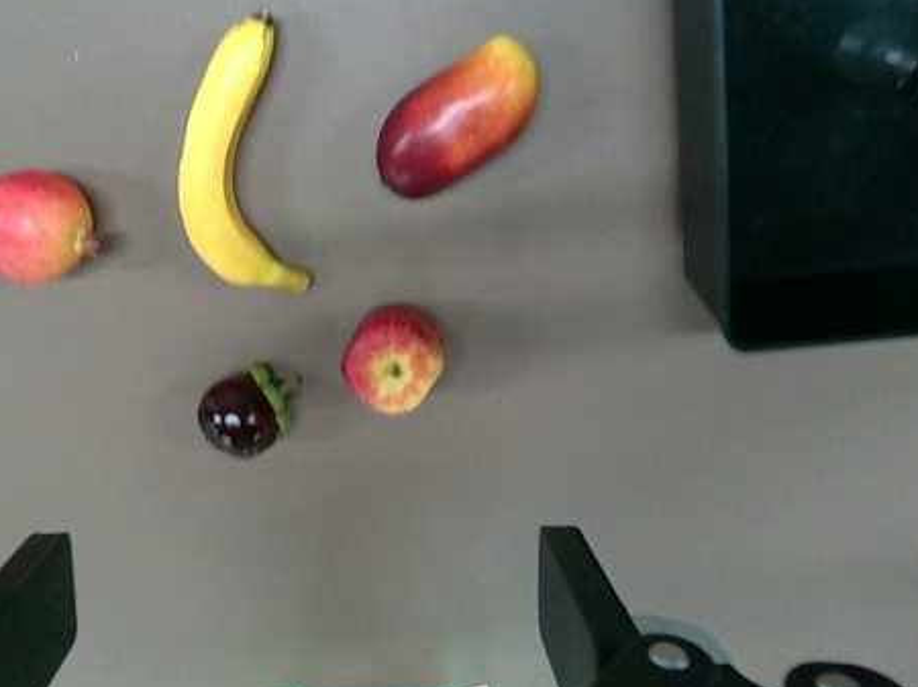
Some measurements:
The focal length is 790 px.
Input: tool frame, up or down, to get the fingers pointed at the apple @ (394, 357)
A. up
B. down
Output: B. down
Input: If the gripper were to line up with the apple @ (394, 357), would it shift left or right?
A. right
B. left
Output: A. right
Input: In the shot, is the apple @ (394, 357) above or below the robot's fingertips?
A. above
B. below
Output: A. above
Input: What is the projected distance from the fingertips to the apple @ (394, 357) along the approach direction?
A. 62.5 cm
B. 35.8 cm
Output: B. 35.8 cm
